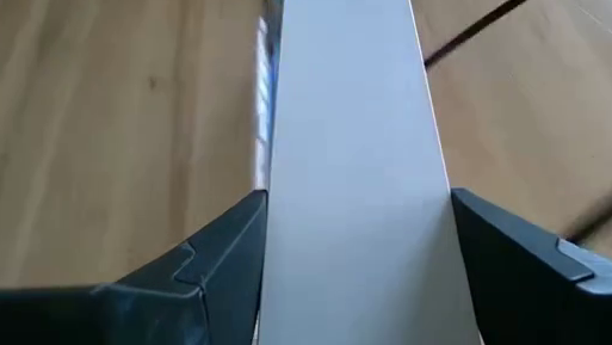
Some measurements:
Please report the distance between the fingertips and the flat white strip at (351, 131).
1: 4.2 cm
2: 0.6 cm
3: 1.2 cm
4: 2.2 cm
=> 4: 2.2 cm
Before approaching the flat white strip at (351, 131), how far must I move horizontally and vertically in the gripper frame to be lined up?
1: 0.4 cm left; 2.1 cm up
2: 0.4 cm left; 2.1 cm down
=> 1: 0.4 cm left; 2.1 cm up
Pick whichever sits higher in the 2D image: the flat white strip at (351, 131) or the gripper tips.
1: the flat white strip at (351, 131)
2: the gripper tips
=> 1: the flat white strip at (351, 131)
